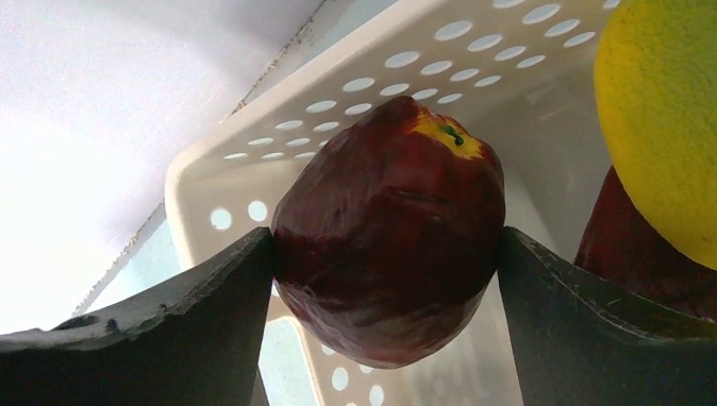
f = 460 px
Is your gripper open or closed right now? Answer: My gripper's fingers are spread apart, partly open around an object.
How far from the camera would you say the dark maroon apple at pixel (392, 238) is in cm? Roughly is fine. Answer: In this image, the depth of the dark maroon apple at pixel (392, 238) is roughly 11 centimetres.
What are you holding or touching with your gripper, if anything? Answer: A dark maroon, apple-like fruit is between my fingers, which appear to be touching its sides.
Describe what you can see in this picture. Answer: Two dark gripper fingers are on either side of a dark maroon fruit in a white plastic basket with round holes, with a yellow fruit-like object and another dark red one at the right.
